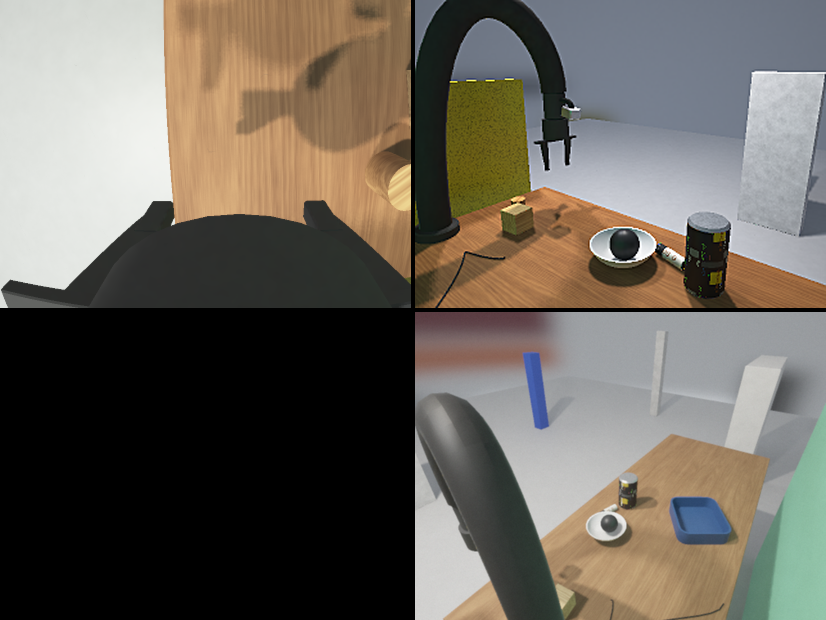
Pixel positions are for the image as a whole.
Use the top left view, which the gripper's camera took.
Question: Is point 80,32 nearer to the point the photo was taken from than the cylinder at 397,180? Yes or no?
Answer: no

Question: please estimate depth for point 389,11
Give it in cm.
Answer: 20.4 cm, roughly.

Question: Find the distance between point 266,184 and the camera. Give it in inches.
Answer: Approximately 9.4 in.

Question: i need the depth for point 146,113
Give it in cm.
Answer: Its depth is about 95.6 cm.

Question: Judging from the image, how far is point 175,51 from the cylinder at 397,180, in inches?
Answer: Best guess: 6.9 in.

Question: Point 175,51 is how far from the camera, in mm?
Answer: 223 mm or so.

